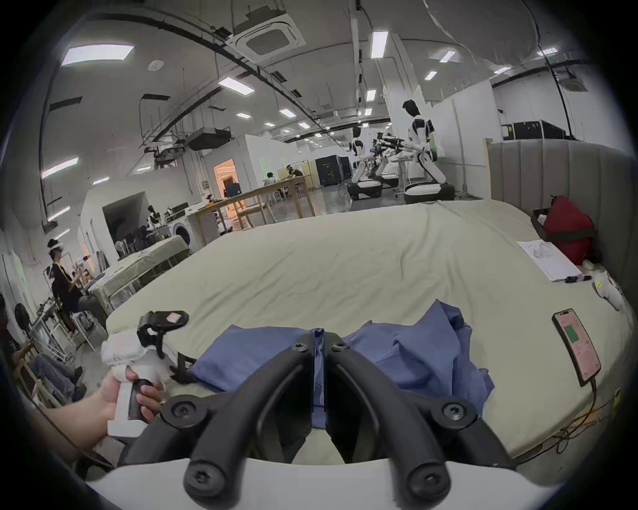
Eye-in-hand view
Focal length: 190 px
Prompt: point 463,275 further than 0.5 m from cam
Format: JSON
Response: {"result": false}

Prompt: point 363,162 further than 7 m from cam
Format: JSON
Response: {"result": false}

Prompt: point 295,137 further than 3.9 m from cam
Format: JSON
Response: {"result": true}

Prompt: point 349,208 further than 2.3 m from cam
Format: JSON
Response: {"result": true}

